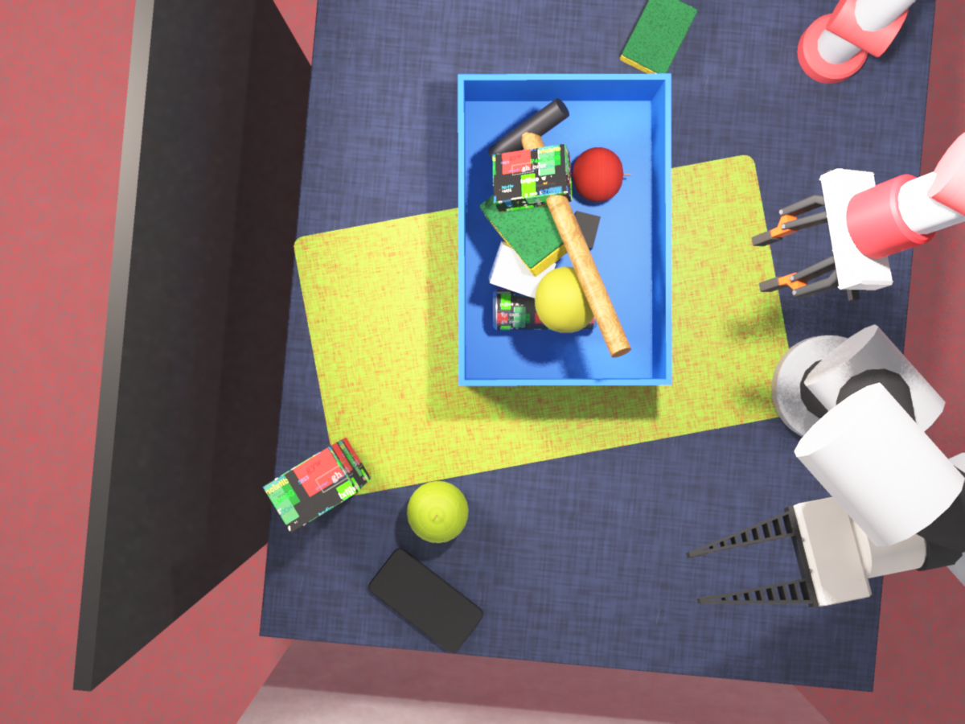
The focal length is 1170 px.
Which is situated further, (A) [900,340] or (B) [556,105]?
(A) [900,340]

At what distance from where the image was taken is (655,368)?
59.63 inches

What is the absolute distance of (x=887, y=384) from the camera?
124.4 centimetres

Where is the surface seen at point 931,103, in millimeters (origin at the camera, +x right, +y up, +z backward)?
(924, 532, -2409)

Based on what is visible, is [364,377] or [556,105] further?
[364,377]

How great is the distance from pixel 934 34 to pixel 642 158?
3.916 ft

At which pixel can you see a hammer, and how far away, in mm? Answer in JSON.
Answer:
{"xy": [569, 226], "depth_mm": 1393}

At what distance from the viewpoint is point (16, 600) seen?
2408 millimetres

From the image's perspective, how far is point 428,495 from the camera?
1.486 meters

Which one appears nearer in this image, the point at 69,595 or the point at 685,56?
the point at 685,56

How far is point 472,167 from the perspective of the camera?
154.7cm

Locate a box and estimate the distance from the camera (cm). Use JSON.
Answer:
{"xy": [531, 177], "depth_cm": 141.9}

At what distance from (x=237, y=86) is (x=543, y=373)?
0.631 metres

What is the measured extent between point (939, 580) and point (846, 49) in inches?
53.68

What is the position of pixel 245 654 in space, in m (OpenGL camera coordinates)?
(-0.487, -0.601, -2.408)

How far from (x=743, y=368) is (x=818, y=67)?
40.2cm

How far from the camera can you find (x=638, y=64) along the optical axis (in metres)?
1.531

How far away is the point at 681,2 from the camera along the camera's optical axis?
4.994 ft

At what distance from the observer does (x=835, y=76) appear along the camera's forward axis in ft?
4.978
